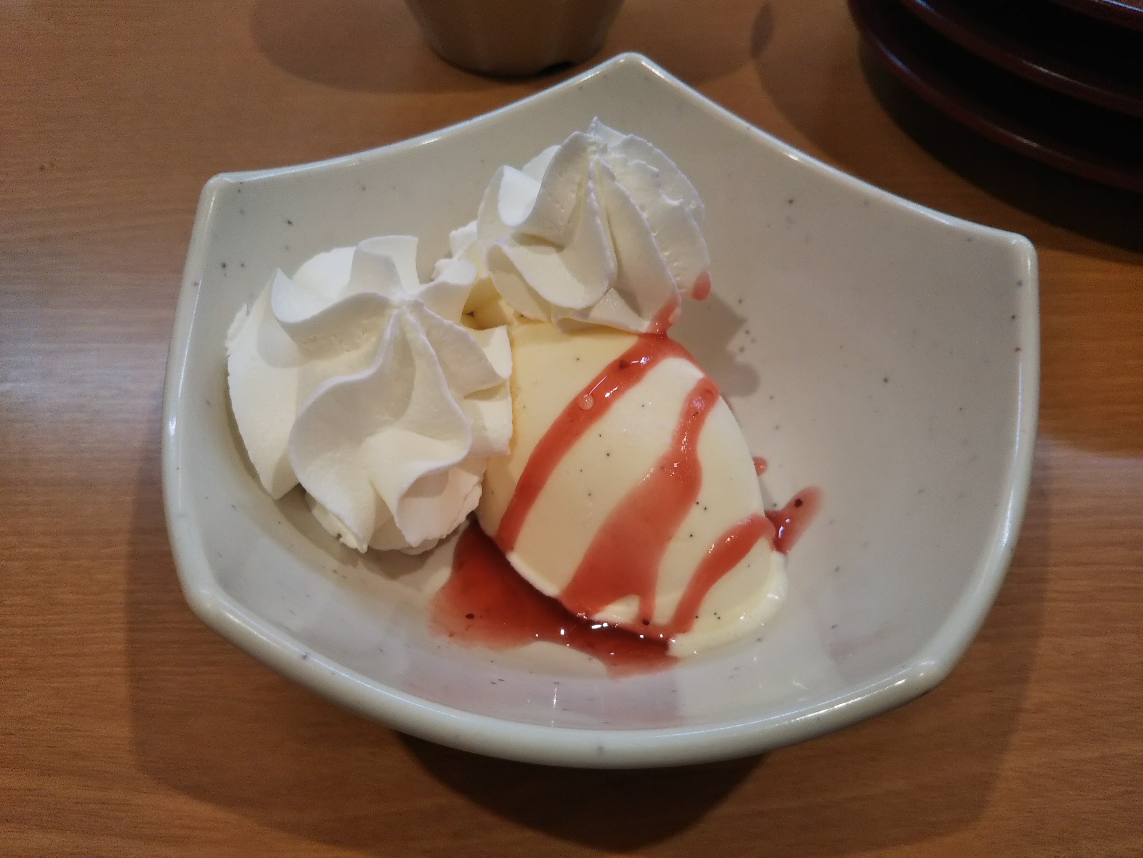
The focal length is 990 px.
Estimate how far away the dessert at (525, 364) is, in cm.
15.6
